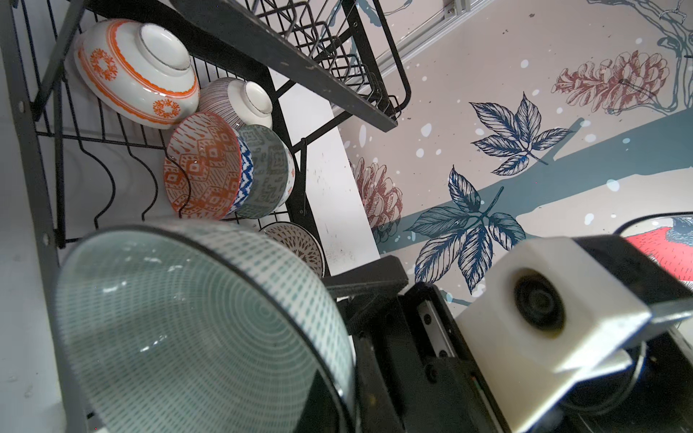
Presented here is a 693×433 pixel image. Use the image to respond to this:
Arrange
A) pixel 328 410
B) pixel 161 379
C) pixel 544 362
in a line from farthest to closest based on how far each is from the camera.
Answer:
pixel 161 379 > pixel 544 362 > pixel 328 410

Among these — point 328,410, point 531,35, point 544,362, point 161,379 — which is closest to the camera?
point 328,410

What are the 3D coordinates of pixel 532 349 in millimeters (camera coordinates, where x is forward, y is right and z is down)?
(90, 70, 48)

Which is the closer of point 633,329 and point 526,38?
point 633,329

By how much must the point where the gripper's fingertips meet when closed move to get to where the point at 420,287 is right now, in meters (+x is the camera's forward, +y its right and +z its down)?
(0.060, 0.048, -0.006)

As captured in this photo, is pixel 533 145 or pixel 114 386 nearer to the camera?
pixel 114 386

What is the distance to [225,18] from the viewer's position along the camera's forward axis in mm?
103

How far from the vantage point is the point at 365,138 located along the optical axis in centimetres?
79.4

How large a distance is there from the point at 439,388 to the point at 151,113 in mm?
341

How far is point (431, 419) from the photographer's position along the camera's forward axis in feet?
0.384

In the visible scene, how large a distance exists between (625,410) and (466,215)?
580 millimetres

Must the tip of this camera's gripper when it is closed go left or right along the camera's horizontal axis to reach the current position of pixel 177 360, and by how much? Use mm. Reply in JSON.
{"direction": "left", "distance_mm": 79}

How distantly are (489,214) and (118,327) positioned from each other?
0.711 m

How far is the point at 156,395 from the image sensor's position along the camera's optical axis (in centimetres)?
10.9

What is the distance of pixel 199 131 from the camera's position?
0.933 ft

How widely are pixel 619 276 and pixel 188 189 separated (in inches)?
14.09

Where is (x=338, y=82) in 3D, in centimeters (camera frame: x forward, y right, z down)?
(17.6, -0.5, -8.7)

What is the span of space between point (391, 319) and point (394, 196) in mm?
626

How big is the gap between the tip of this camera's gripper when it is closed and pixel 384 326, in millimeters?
75

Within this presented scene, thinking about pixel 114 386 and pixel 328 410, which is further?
pixel 114 386

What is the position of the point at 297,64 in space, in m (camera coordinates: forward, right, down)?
(0.144, -0.028, -0.081)

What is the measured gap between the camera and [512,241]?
2.008ft

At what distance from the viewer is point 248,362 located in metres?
0.124

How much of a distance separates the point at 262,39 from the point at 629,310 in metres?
0.167

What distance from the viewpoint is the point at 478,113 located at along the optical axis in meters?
0.626

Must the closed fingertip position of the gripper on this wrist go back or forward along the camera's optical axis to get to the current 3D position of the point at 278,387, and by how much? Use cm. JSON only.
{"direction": "forward", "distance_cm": 2.3}

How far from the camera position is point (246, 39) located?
116 mm
